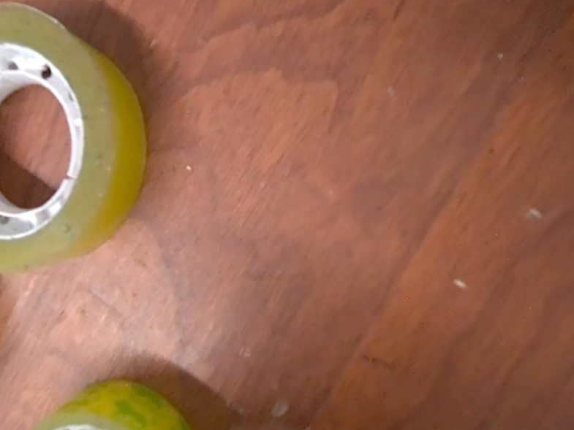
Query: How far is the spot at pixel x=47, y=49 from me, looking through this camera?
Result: 8.9 centimeters
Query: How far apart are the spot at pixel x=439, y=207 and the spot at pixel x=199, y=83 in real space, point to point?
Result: 5.4 centimeters
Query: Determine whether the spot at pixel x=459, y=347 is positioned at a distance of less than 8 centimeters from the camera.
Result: no
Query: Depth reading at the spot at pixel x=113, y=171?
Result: 9.1 centimeters
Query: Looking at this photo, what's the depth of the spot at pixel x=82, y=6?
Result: 10.5 centimeters
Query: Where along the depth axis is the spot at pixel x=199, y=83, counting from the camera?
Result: 10.4 centimeters
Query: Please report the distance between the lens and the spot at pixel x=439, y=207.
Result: 10.1 centimeters
